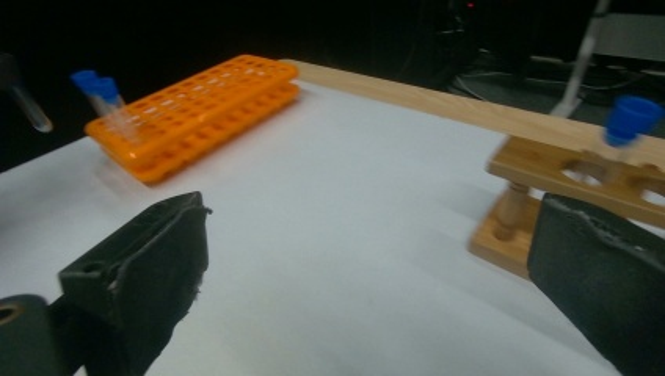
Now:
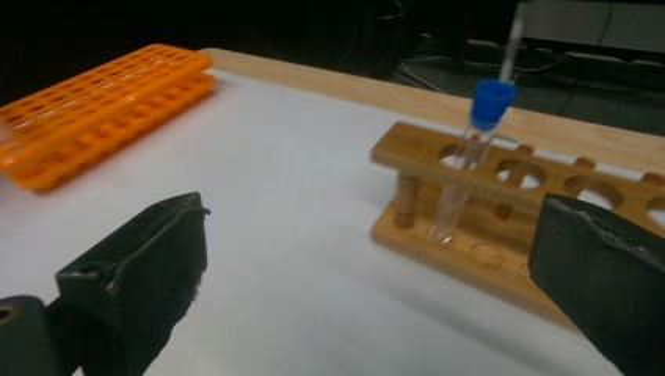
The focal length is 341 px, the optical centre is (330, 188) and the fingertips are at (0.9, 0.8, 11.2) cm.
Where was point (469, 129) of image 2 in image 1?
[595, 145]
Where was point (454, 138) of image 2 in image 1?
[576, 154]
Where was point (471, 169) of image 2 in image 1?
[593, 185]
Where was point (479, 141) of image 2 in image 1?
[604, 158]
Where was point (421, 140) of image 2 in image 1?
[538, 154]
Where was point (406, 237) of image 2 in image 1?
[507, 248]
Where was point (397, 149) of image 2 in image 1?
[515, 162]
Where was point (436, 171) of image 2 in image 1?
[560, 185]
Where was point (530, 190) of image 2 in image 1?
[659, 205]
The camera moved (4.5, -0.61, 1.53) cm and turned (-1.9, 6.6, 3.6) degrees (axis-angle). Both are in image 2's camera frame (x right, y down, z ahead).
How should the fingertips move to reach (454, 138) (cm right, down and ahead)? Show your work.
Match in image 1: (576, 154)
Lens distortion: small
Corrected for the turn = (576, 154) rotated by (1.9, -6.6, -3.6) degrees = (519, 132)
Disparity in x = 519 − 454 = 65 px
Pixels from centre = 519 − 330 = 189 px
Depth = (focal length × move right − pixels from centre × move ahead) ÷ disparity = (341 × 4.5 − 189 × 1.53) ÷ 65 = (1534.5 − 289.17) ÷ 65 = 1245.33 ÷ 65 = 19.2 cm
Right of the camera = (x − centre x) × depth ÷ focal length = (454 − 330) × 19.2 ÷ 341 = 7.0 cm
Down from the camera = (y − centre y) × depth ÷ focal length = (138 − 188) × 19.2 ÷ 341 = -2.8 cm
From the fingertips = (right, down, depth) − fingertips = (7.0, -2.8, 19.2) − (0.9, 0.8, 11.2) = (6.1, -3.6, 8.0) cm
Between the fingers? no
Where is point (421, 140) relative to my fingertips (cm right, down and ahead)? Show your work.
Match in image 1: (538, 154)
Lens distortion: small
Corrected for the turn = (538, 154) rotated by (1.9, -6.6, -3.6) degrees = (486, 134)
Disparity in x = 486 − 421 = 65 px
Pixels from centre = 486 − 330 = 156 px
Depth = (focal length × move right − pixels from centre × move ahead) ÷ disparity = (341 × 4.5 − 156 × 1.53) ÷ 65 = (1534.5 − 238.68) ÷ 65 = 1295.82 ÷ 65 = 19.9 cm
Right of the camera = (x − centre x) × depth ÷ focal length = (421 − 330) × 19.9 ÷ 341 = 5.3 cm
Down from the camera = (y − centre y) × depth ÷ focal length = (140 − 188) × 19.9 ÷ 341 = -2.8 cm
From the fingertips = (right, down, depth) − fingertips = (5.3, -2.8, 19.9) − (0.9, 0.8, 11.2) = (4.4, -3.6, 8.7) cm
Between the fingers? no
